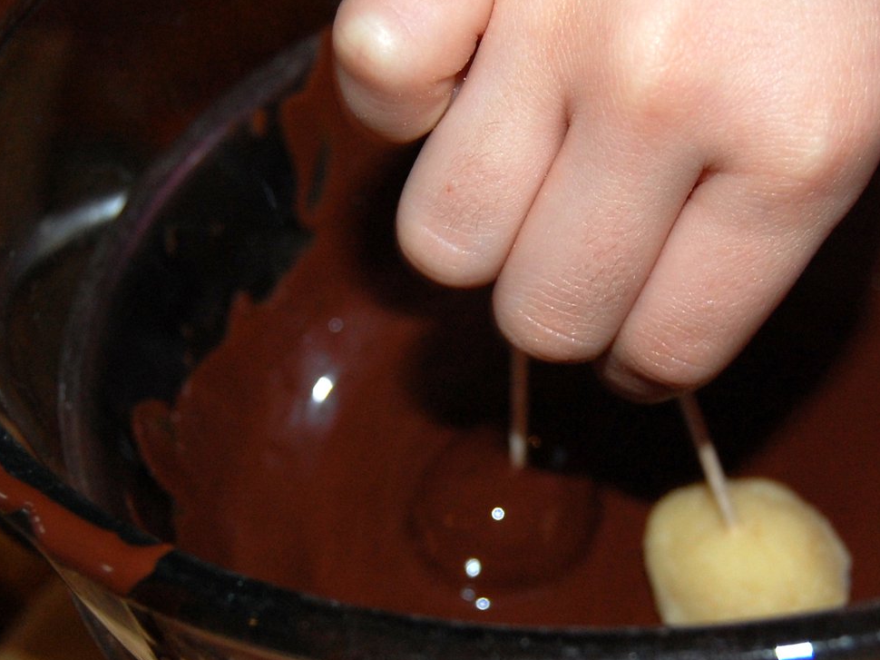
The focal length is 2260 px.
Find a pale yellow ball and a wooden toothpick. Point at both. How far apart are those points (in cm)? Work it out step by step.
Pale yellow ball: pixel (743, 556), depth ≈ 29.0 cm
Wooden toothpick: pixel (708, 457), depth ≈ 29.1 cm
Offset across the image ≈ 1.3 cm
Depth offset = 29.1 - 29.0 = 0.1 cm
Straight-line distance = √(offset across the image² + depth offset²) = √(1.3² + 0.1²) = 1.3 cm
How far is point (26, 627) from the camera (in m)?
0.31
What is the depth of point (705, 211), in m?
0.25
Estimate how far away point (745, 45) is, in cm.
23.8
